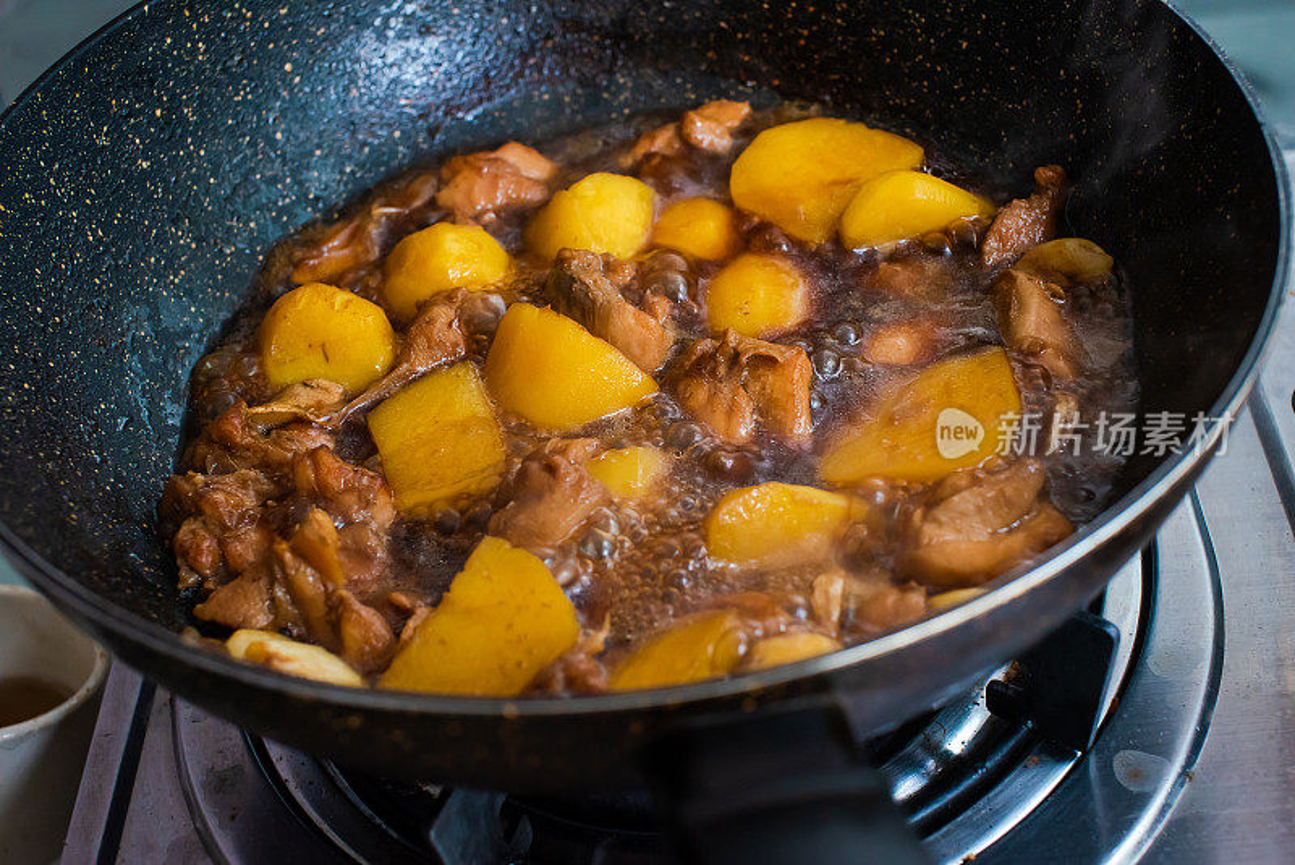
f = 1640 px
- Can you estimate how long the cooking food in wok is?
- 231 mm
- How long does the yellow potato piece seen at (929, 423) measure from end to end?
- 50 mm
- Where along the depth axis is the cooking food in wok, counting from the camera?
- 391 mm
